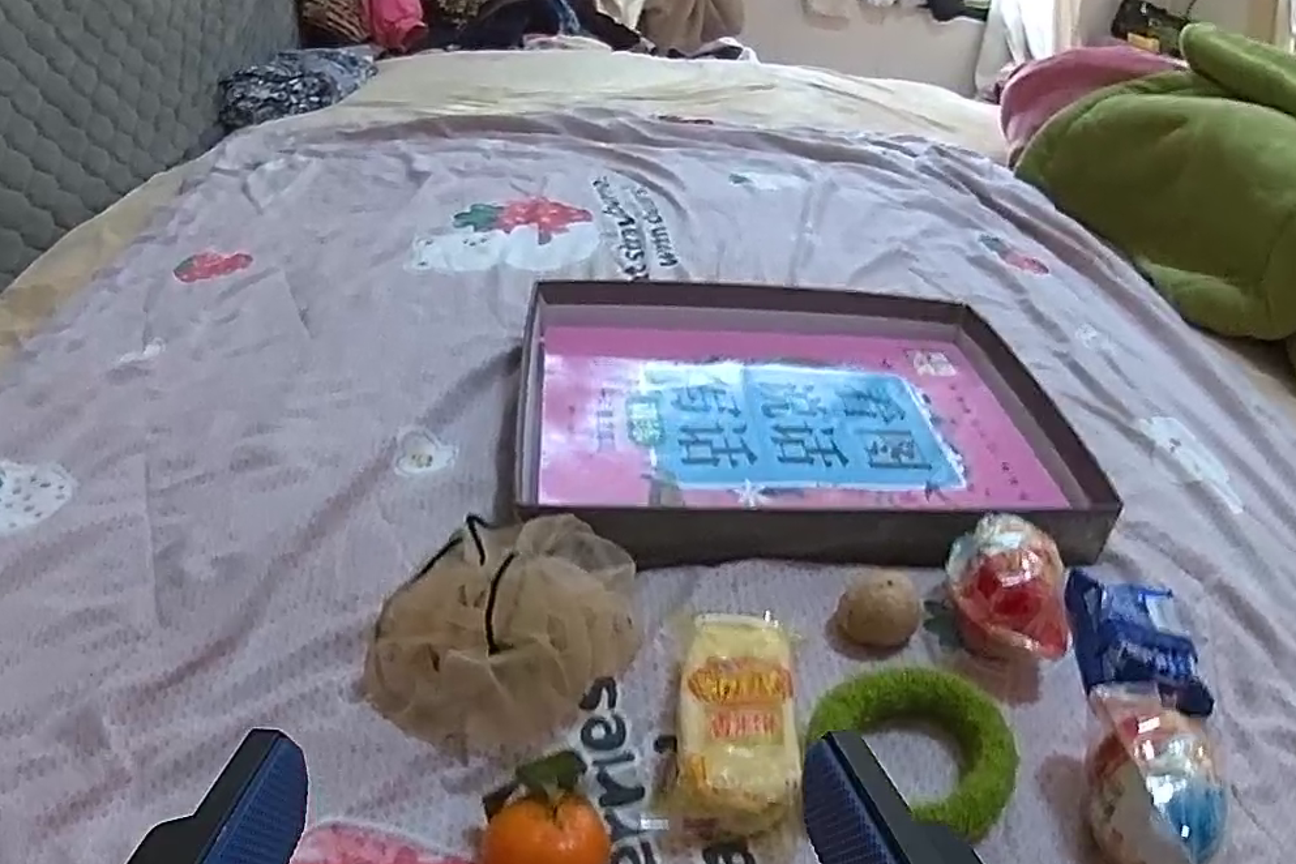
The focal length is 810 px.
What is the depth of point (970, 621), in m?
0.281
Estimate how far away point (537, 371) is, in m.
0.445
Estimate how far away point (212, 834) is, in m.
0.083
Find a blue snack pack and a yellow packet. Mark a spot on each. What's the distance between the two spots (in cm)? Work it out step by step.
Blue snack pack: at (1129, 625), depth ~ 27.7 cm
Yellow packet: at (738, 731), depth ~ 25.0 cm
Offset in the image plane ~ 18.4 cm
Depth offset = 27.7 - 25.0 = 2.7 cm
Total distance = sqrt(offset in the image plane**2 + depth offset**2) = sqrt(18.4**2 + 2.7**2) = 18.6 cm
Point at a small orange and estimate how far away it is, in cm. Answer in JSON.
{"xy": [542, 843], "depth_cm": 22.1}
